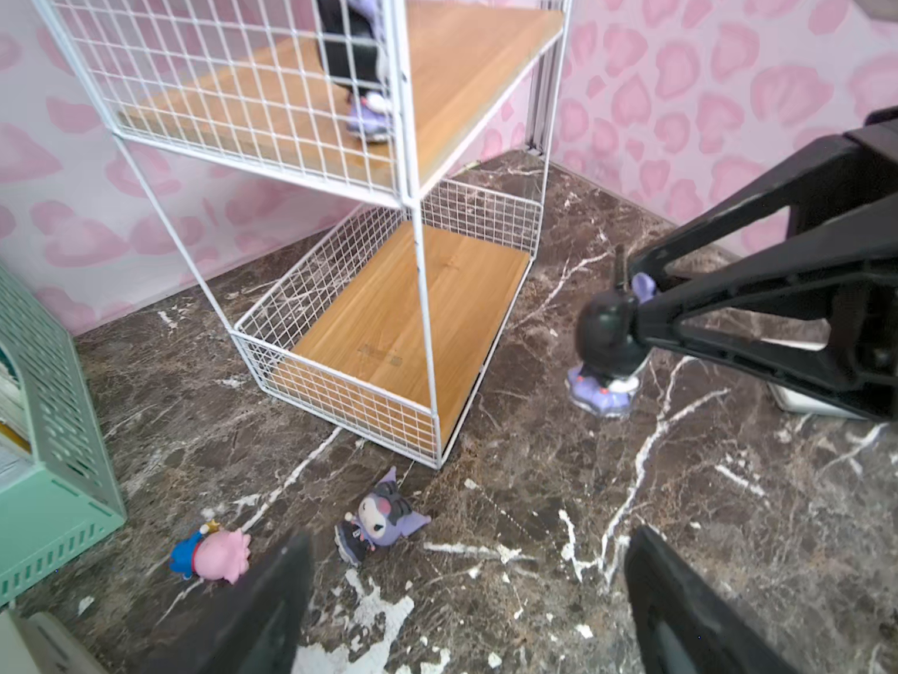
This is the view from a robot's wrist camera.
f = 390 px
teleop check: sideways distance from claw to the pink tiny toy at pixel <209, 555>? (in m)
The arm's lateral step to align the jaws with the pink tiny toy at pixel <209, 555> is 0.179 metres left.
Compute the distance along the gripper's forward axis from the finger tips to the purple figurine at pixel <385, 519>. (in m)
Only counting the approach direction, the purple figurine at pixel <385, 519> is forward of the fingertip plane by 0.134 metres.
How far must the end effector move forward until its tips are level with the pink tiny toy at pixel <209, 555>? (in m)
Along the tool axis, the pink tiny toy at pixel <209, 555> sits beyond the tool tip by 0.116 metres.
Lateral shift needed to align the end effector with the purple figurine at pixel <385, 519>? (in m)
The lateral offset of the purple figurine at pixel <385, 519> from the gripper fingertips is 0.058 metres left.
up or down in the picture so the gripper points at the pink tiny toy at pixel <209, 555>
Aiming the end effector at the pink tiny toy at pixel <209, 555> requires, in the camera image, a move down.
